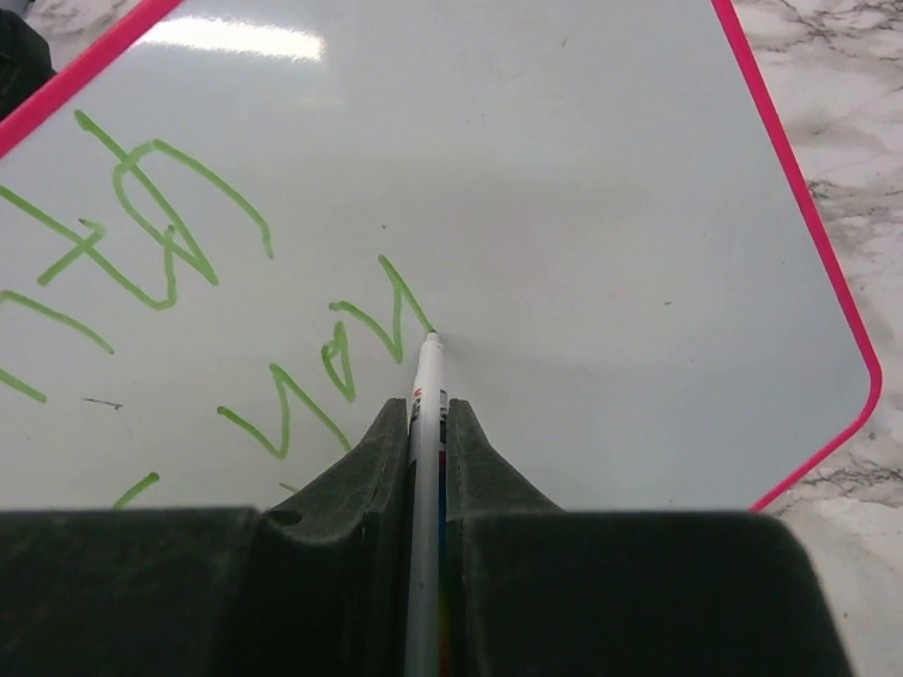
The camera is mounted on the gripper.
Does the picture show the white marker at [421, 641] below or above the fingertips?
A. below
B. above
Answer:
A
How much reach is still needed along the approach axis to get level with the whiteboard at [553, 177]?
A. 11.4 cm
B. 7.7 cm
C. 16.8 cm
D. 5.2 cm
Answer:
B
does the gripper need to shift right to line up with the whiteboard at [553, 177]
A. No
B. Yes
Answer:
B
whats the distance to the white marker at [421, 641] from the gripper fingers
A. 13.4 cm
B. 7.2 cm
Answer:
B
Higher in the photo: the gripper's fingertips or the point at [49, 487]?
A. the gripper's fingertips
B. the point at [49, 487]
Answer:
A
